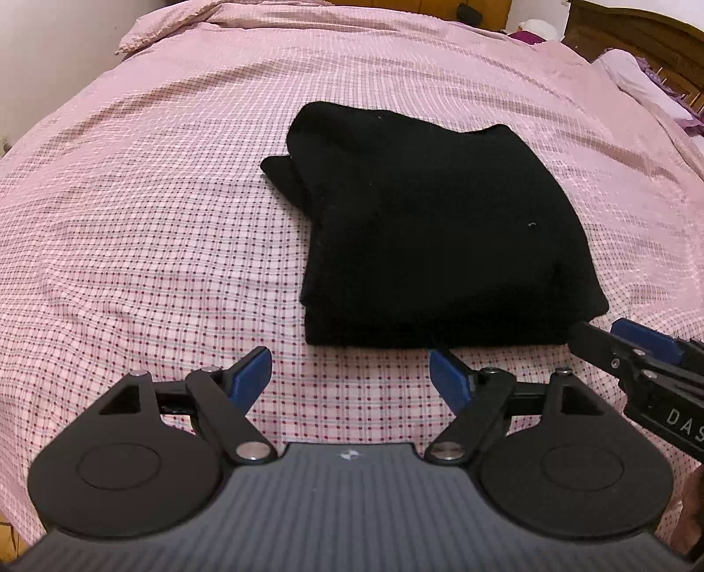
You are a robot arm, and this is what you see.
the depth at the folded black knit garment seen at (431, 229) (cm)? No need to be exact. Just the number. 19
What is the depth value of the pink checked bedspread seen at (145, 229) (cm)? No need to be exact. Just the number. 23
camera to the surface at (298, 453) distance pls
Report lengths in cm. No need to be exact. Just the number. 6
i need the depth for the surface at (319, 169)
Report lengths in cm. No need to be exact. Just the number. 23
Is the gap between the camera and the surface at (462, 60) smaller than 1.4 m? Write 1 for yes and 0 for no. 1
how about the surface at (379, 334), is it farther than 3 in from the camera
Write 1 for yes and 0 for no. 1
